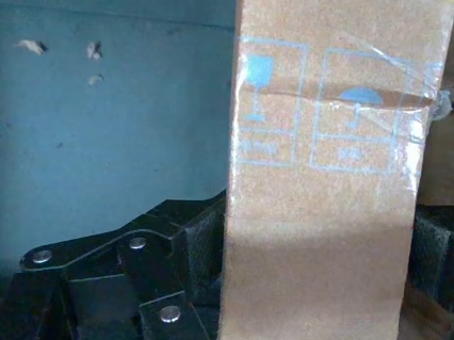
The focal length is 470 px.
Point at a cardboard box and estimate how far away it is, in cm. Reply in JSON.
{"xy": [328, 213], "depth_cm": 12.5}
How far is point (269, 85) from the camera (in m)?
0.118
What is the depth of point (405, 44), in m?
0.117
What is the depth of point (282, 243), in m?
0.126
